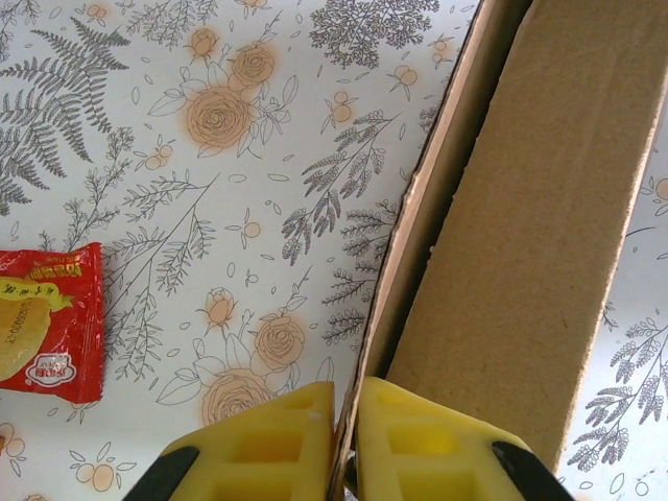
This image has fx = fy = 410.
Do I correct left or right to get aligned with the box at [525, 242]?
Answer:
right
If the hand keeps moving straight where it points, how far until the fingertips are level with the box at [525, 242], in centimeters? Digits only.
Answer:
2.2
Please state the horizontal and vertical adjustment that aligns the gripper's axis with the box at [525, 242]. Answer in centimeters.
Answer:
4.5 to the right; 3.0 up
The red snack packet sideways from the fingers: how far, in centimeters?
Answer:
15.4 to the left
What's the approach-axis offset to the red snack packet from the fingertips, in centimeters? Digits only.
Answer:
10.7
